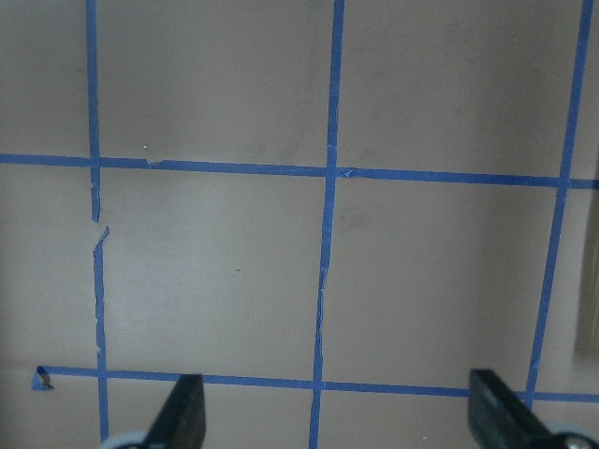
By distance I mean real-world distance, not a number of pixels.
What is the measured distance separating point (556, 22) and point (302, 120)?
26.2cm

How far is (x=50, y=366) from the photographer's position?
494 mm

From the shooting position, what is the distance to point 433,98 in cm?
43.2

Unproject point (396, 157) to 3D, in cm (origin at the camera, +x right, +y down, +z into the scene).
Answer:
(9.3, -6.6, 44.3)

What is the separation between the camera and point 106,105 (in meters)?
0.439

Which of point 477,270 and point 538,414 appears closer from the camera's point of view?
point 477,270

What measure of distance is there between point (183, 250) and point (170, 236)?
20 mm

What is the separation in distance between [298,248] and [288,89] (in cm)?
16.4

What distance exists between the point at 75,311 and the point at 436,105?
0.447m

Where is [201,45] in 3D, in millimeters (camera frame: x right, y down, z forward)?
(-102, -174, 427)

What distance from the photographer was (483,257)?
461mm

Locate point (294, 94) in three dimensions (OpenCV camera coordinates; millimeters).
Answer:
(-11, -128, 434)

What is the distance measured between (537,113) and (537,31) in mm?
78

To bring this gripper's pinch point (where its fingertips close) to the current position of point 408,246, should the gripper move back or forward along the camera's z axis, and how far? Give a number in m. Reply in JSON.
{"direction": "forward", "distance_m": 0.300}

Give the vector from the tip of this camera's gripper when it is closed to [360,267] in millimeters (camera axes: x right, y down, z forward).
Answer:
(49, -11, 306)

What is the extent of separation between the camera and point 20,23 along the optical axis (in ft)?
1.400

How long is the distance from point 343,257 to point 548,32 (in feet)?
0.985

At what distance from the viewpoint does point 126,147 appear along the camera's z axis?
447 mm

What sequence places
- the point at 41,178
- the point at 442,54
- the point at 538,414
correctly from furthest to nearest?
the point at 538,414 → the point at 41,178 → the point at 442,54

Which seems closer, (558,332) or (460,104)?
(460,104)

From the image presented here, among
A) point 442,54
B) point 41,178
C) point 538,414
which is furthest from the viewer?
point 538,414

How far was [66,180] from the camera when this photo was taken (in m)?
0.454

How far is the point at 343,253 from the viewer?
46.3 cm

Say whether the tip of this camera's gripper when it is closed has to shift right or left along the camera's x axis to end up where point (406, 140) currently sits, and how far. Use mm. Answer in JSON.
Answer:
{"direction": "right", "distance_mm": 92}

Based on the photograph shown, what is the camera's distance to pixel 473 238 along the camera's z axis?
45.7cm

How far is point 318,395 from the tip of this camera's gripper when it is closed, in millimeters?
362
